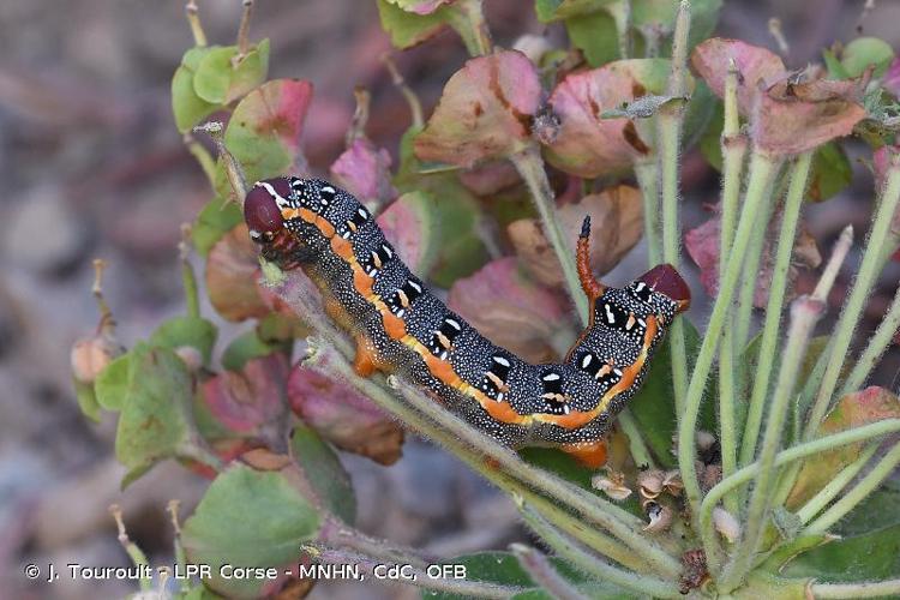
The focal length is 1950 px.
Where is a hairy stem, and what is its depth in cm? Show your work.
Position in the image: (714, 333)
Edges: (707, 556), (761, 153)
Size in pixels = sqrt((761 - 707)^2 + (556 - 153)^2) = 407 px
Actual size ≈ 4.3 cm
Distance from the camera = focal length * actual size / size in pixels = 1950 * 4.3 / 407 = 20.6 cm
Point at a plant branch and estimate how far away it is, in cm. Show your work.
Position in the image: (774, 306)
Edges: (745, 462), (805, 153)
Size in pixels = sqrt((805 - 745)^2 + (462 - 153)^2) = 315 px
Actual size ≈ 3.4 cm
Distance from the camera = focal length * actual size / size in pixels = 1950 * 3.4 / 315 = 21.0 cm
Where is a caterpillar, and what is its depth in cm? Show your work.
Position in the image: (449, 339)
Edges: (247, 223), (633, 393)
Size in pixels = sqrt((633 - 247)^2 + (393 - 223)^2) = 422 px
Actual size ≈ 4.9 cm
Distance from the camera = focal length * actual size / size in pixels = 1950 * 4.9 / 422 = 22.6 cm
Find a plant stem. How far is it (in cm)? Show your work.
Position in the image: (726, 240)
Edges: (726, 507), (733, 60)
Size in pixels = sqrt((733 - 726)^2 + (507 - 60)^2) = 447 px
Actual size ≈ 4.8 cm
Distance from the camera = focal length * actual size / size in pixels = 1950 * 4.8 / 447 = 20.9 cm
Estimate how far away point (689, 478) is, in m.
0.212
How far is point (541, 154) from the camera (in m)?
0.236
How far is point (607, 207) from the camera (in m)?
0.236
